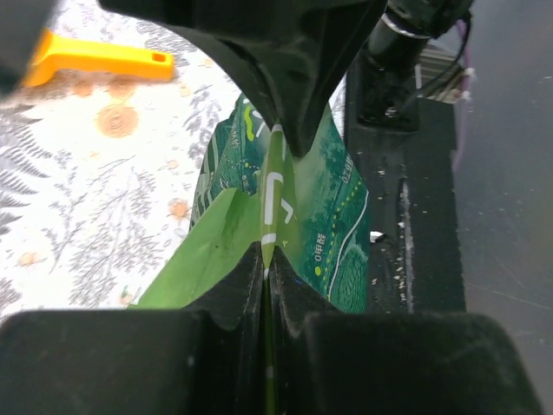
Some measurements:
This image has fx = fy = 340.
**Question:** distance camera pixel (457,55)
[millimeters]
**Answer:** That's 434 millimeters.

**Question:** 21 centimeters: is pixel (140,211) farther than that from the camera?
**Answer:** yes

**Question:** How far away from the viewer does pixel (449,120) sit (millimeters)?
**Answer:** The depth is 396 millimeters.

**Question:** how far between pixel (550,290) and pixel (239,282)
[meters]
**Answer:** approx 0.370 meters

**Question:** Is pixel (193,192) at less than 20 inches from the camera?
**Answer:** yes

